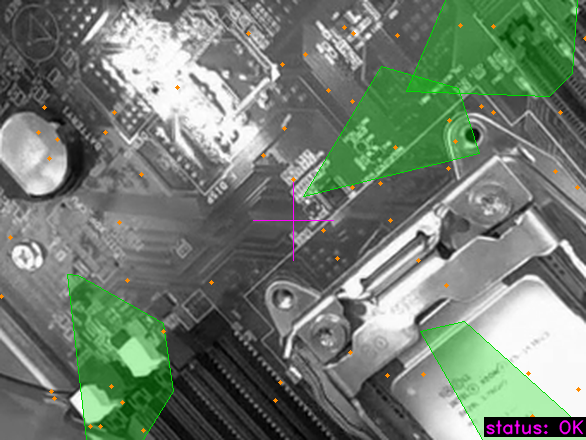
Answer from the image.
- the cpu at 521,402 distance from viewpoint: 14.2 cm.
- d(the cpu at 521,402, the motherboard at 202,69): 10.2 cm.
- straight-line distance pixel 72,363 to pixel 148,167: 6.1 cm.
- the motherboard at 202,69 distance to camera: 15.8 cm.
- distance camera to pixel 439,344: 14.6 cm.
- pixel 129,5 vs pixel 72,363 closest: Pixel 129,5.
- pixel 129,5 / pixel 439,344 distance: 10.3 cm.
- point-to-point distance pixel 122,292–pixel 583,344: 11.2 cm.
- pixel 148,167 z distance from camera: 16.6 cm.
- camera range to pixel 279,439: 16.7 cm.
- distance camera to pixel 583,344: 13.6 cm.
